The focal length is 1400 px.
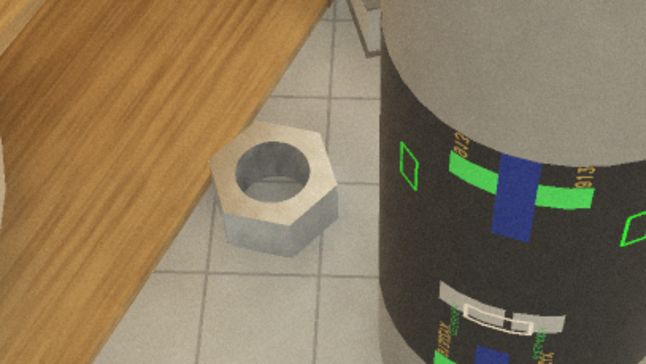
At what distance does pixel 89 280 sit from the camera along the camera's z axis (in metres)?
0.46

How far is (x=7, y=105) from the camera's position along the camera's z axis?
505mm

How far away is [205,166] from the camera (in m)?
0.49

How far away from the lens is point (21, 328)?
0.45m

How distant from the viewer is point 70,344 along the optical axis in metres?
0.45

